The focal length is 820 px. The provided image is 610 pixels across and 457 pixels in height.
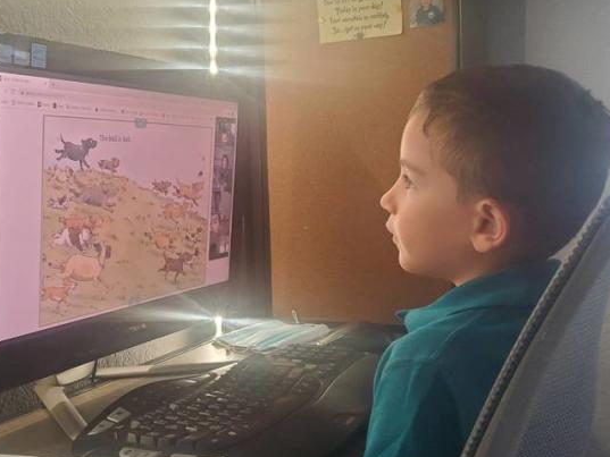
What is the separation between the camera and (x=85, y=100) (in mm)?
871

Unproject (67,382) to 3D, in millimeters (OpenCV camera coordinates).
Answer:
(-307, 200, 1048)

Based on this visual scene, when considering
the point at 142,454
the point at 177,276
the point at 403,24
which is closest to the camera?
the point at 142,454

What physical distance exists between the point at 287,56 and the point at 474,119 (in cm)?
60

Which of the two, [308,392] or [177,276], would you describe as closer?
[308,392]

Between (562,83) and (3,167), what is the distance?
0.55 meters

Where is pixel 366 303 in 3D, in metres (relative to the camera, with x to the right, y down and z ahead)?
(0.10, 0.12, 1.33)

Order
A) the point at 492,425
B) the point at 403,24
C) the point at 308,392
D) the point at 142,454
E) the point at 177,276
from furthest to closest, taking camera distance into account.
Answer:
1. the point at 403,24
2. the point at 177,276
3. the point at 308,392
4. the point at 142,454
5. the point at 492,425

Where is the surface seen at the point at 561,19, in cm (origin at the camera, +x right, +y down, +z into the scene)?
(41, -33, 133)

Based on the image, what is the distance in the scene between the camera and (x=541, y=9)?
134cm

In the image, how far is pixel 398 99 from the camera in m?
1.29

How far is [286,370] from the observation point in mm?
967

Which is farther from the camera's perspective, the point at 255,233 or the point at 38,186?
the point at 255,233

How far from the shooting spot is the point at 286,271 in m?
1.37

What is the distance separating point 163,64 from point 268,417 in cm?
48

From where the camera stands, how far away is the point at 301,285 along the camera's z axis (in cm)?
137

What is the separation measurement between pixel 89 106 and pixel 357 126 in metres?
0.54

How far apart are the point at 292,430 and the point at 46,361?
0.86 feet

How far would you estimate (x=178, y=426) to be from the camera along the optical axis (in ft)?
2.53

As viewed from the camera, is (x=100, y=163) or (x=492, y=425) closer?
(x=492, y=425)

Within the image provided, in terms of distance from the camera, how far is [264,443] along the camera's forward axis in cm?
75

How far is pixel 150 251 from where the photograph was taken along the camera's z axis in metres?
1.01

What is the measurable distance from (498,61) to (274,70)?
14.4 inches
